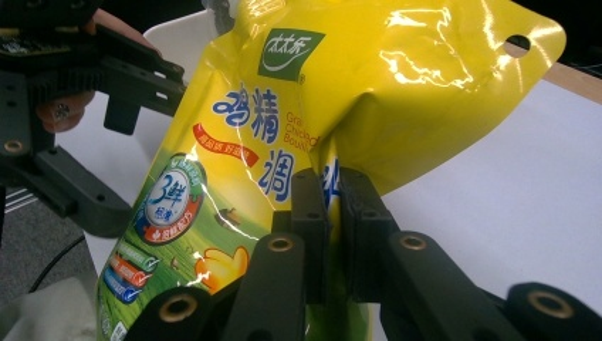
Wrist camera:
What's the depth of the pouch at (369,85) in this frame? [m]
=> 0.074
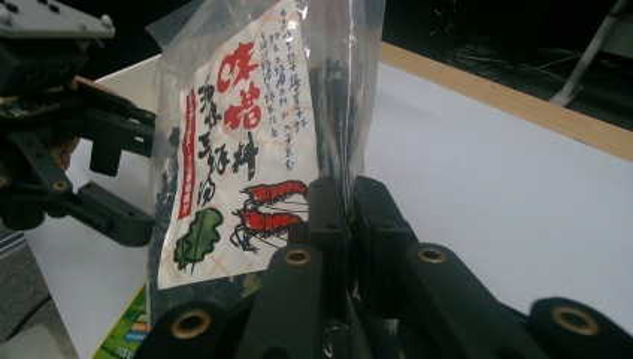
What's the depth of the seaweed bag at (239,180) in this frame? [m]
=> 0.128
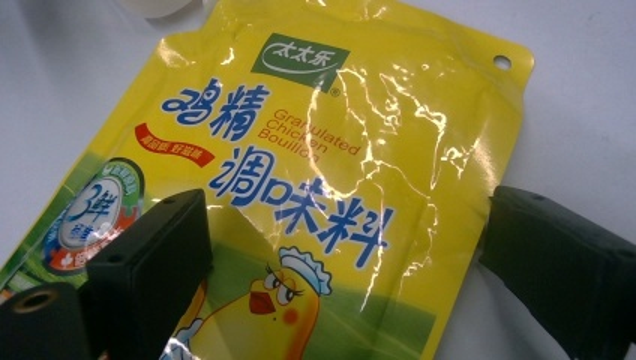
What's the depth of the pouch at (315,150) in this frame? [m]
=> 0.105
